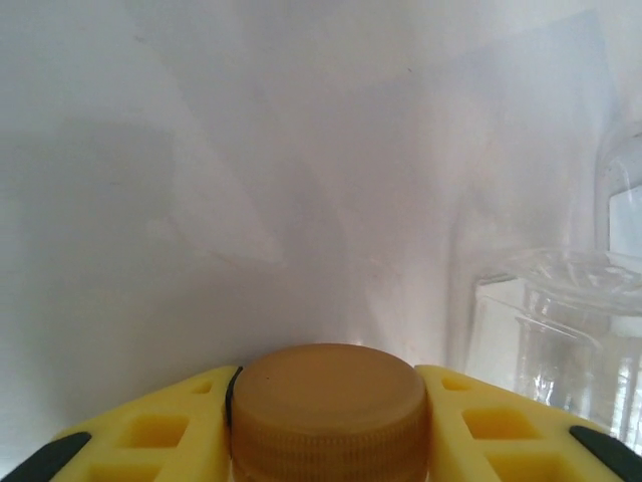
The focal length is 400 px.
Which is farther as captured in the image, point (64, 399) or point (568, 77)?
point (568, 77)

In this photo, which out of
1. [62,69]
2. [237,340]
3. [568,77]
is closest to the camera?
[62,69]

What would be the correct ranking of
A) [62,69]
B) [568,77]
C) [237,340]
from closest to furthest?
[62,69]
[237,340]
[568,77]

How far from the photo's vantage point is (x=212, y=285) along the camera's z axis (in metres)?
0.091

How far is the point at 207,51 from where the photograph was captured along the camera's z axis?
8.3 cm

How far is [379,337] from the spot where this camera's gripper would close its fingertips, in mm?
29

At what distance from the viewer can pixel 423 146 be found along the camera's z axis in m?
0.115

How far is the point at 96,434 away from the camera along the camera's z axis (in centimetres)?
6.3

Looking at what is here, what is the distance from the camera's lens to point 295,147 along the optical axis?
0.096m

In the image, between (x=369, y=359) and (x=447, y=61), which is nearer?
(x=369, y=359)

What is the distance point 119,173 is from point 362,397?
0.065 meters

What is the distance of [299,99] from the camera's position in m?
0.095

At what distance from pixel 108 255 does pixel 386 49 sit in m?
0.085

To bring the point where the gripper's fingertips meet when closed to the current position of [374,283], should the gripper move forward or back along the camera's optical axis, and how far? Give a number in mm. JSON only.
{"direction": "forward", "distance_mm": 20}

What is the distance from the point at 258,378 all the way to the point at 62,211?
0.051 meters

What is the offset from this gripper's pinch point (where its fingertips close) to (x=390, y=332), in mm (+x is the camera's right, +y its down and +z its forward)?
(19, -7, 25)

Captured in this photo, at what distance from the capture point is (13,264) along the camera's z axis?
0.073 metres

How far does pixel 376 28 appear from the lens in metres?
0.102

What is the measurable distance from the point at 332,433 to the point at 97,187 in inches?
2.52

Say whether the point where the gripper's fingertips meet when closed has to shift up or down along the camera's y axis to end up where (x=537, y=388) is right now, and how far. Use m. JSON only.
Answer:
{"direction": "down", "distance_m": 0.026}

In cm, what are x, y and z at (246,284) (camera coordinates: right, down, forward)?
(-1.8, 1.1, 9.5)

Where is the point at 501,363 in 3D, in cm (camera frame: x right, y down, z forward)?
(6.7, 4.6, 14.7)

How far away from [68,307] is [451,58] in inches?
4.61

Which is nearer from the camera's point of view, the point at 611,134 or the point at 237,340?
the point at 237,340

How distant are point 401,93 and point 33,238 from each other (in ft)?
0.305

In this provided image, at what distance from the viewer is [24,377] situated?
0.076 meters

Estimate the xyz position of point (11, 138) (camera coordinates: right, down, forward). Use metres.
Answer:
(-0.056, -0.018, 0.070)
